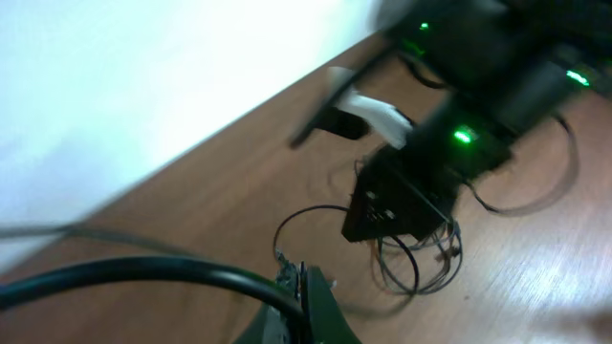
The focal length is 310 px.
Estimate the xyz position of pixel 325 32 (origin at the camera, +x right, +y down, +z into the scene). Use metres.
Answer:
(0.040, -0.308, 0.683)

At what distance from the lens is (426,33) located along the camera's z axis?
0.543 ft

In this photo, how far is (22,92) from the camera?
0.328 metres

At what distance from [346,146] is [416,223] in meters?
0.404

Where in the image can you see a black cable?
(143, 272)

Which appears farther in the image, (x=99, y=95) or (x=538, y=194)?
(x=538, y=194)

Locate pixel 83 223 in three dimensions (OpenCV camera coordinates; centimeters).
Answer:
(-36.1, 8.2, 49.6)

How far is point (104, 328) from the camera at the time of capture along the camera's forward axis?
0.416 m

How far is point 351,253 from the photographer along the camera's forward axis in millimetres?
492

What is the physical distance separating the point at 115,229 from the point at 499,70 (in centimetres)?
54.8

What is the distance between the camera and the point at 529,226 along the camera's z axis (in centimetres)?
53.5

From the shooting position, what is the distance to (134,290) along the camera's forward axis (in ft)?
1.457

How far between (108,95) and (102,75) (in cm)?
3.0

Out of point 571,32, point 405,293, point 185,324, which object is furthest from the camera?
point 405,293

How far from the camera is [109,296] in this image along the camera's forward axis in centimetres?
43.9

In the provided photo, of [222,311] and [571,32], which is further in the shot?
[222,311]

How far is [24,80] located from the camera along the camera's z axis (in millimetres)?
323

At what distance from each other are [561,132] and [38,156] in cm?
93.6
